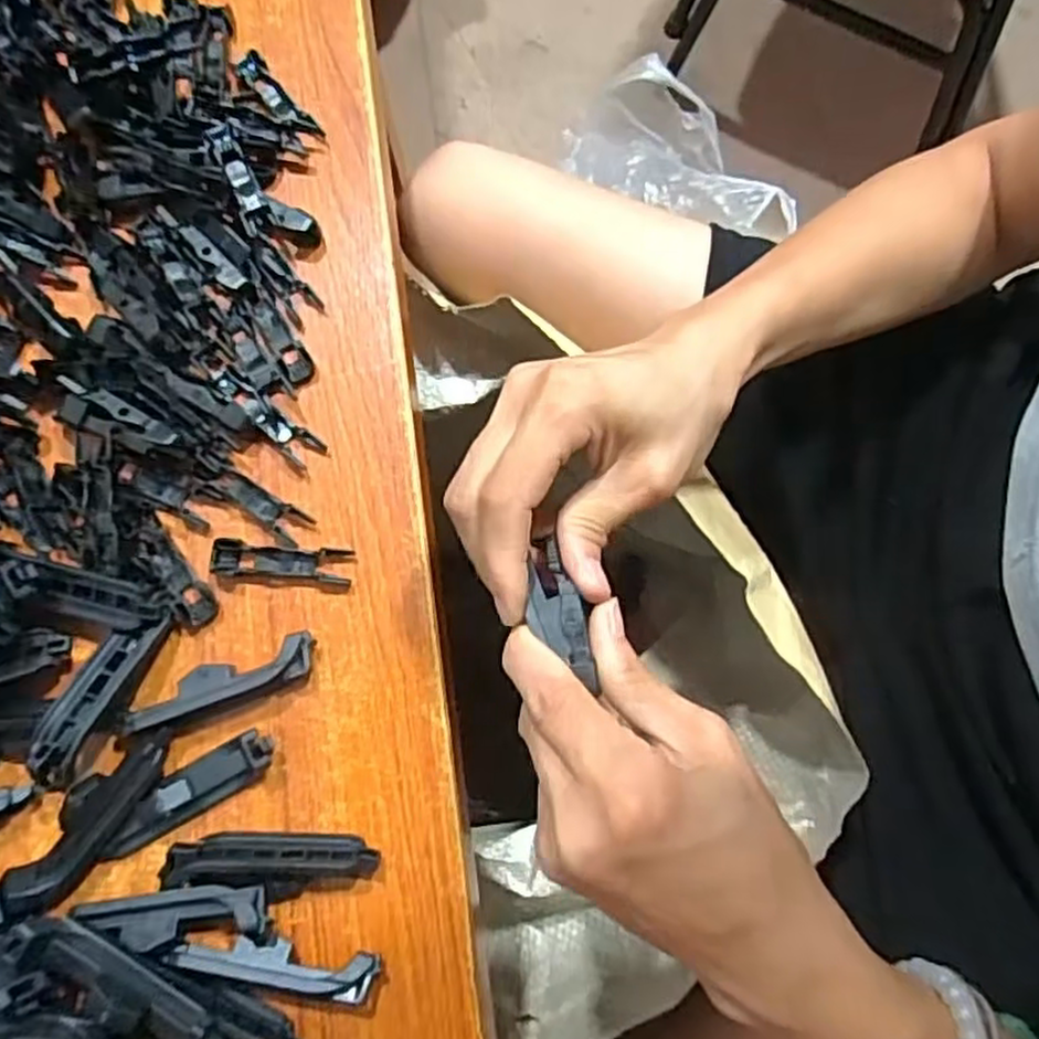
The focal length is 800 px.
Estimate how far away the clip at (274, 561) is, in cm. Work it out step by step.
Opposite edges: (210, 559), (348, 569)
True span: about 5.5 cm
Span in the image = sqrt((348 - 210)^2 + (569 - 559)^2) = 138 px
Depth = focal length * true span / span in the image = 800 * 5.5 / 138 = 31.9 cm
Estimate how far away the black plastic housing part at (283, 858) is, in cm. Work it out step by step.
Opposite edges: (165, 862), (380, 862)
True span: about 7.7 cm
Span in the image = 380 - 165 = 215 px
Depth = focal length * true span / span in the image = 800 * 7.7 / 215 = 28.7 cm
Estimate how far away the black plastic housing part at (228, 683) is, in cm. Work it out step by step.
Opposite edges: (122, 725), (314, 651)
True span: about 7.7 cm
Span in the image = sqrt((314 - 122)^2 + (725 - 651)^2) = 206 px
Depth = focal length * true span / span in the image = 800 * 7.7 / 206 = 29.9 cm
